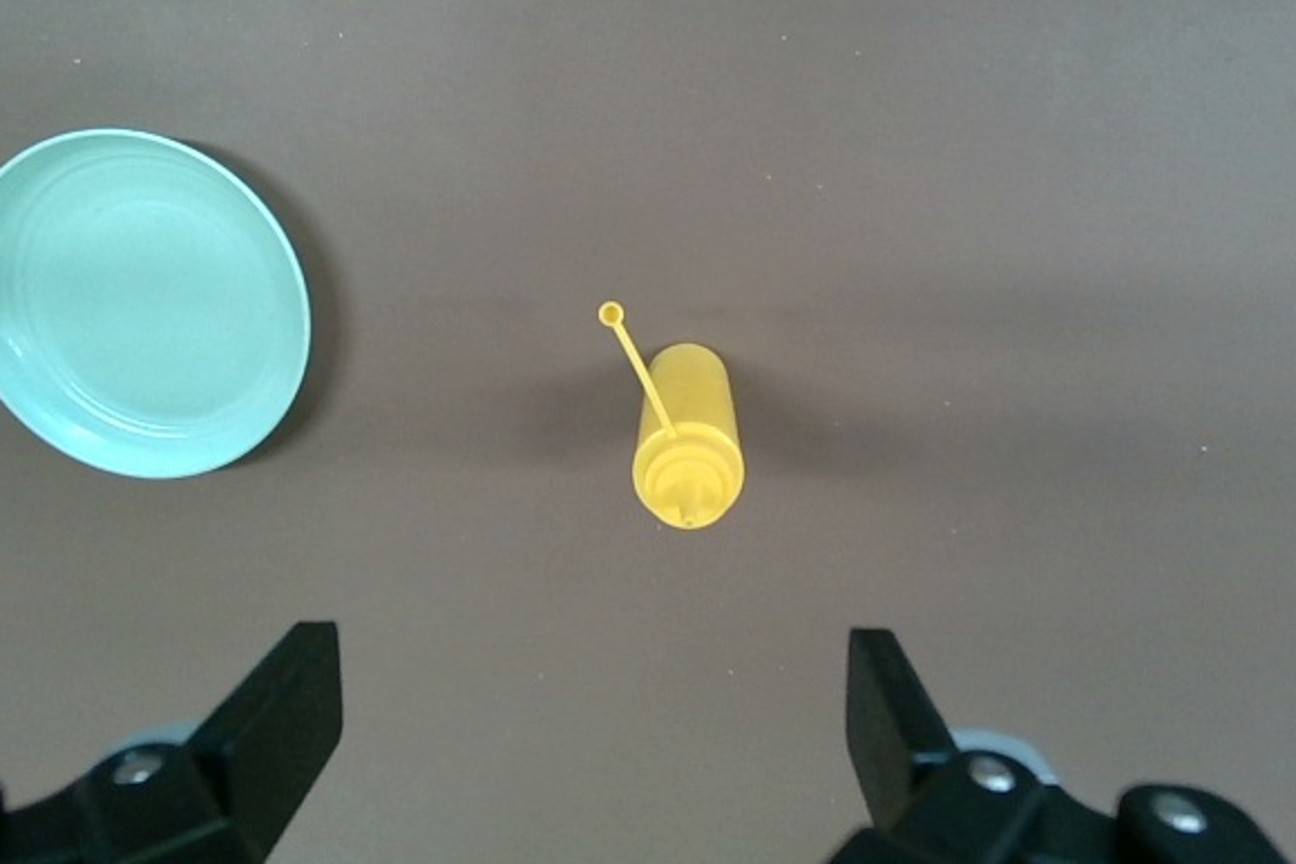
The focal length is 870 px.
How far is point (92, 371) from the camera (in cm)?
50.5
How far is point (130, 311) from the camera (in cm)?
49.7
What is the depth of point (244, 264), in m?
0.487
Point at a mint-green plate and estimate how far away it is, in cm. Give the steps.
Location: (132, 304)
Endpoints: (0, 171), (264, 434)
Span in the image = √((264 - 0)² + (434 - 171)²) = 373 px
Real span ≈ 19.7 cm
Distance from the camera = focal length · real span / span in the image = 870 · 19.7 / 373 = 45.9 cm
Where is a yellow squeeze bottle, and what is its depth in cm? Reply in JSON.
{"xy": [689, 472], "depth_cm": 35.5}
